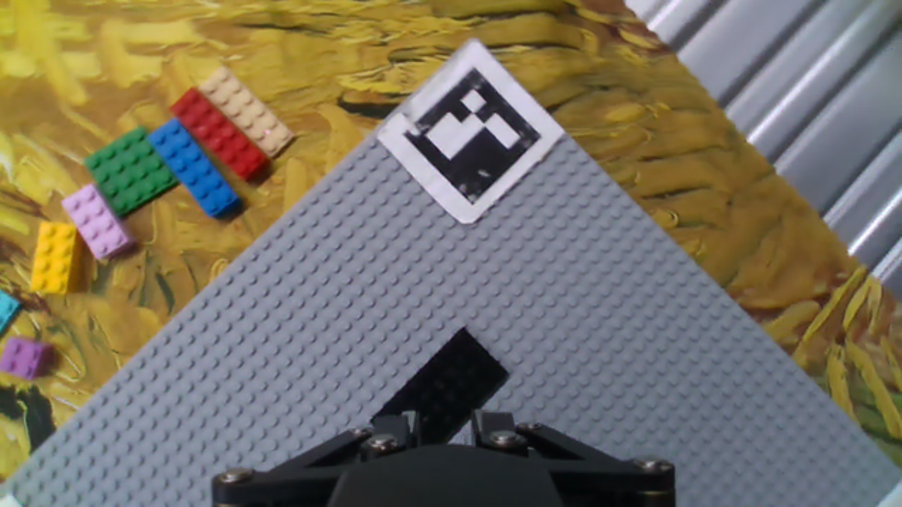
<question>If a bug swapped left and right in a detector, which object would it wrongly call the right one, the blue brick near x=174, y=142 or the grey baseplate?
a) the blue brick
b) the grey baseplate</question>
<answer>a)</answer>
<question>With x set to the grey baseplate's center column, would img[:, :x] contain the blue brick near x=174, y=142's center?
a) yes
b) no</question>
<answer>a)</answer>
